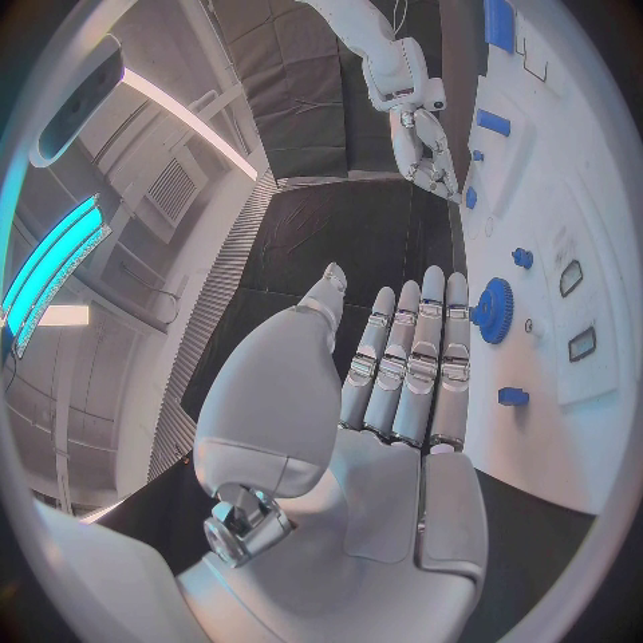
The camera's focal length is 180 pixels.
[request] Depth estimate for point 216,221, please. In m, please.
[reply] That's 1.68 m.
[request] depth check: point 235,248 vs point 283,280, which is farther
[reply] That's point 235,248.
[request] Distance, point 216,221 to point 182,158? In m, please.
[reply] It's about 0.79 m.
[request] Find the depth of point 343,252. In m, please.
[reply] Roughly 0.96 m.
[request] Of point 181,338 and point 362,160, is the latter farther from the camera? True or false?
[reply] False.
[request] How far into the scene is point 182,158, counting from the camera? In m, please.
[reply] 1.36 m.
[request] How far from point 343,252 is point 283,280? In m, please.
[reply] They're about 0.39 m apart.
